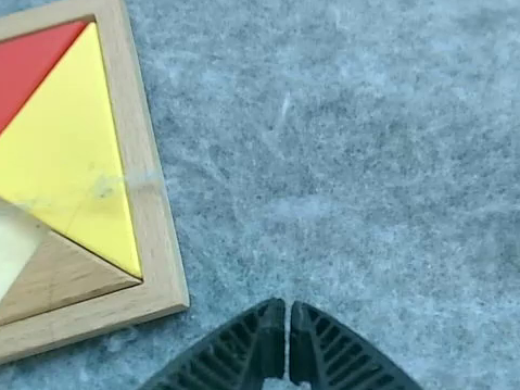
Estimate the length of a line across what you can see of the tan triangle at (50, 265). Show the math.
Actual size ~ 2.1 cm
Edges: (43, 241), (62, 306)
Size in pixels = sqrt((62 - 43)**2 + (306 - 241)**2) = 68 px
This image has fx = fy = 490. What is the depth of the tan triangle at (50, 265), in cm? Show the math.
Depth = focal length * actual size / size in pixels = 490 * 2.1 / 68 = 15.1 cm
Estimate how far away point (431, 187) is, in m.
0.154
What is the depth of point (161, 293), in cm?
14.4
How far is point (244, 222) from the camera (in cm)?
15.6
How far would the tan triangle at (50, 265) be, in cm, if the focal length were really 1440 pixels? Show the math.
Depth = focal length * actual size / size in pixels = 1440 * 2.1 / 68 = 44.5 cm
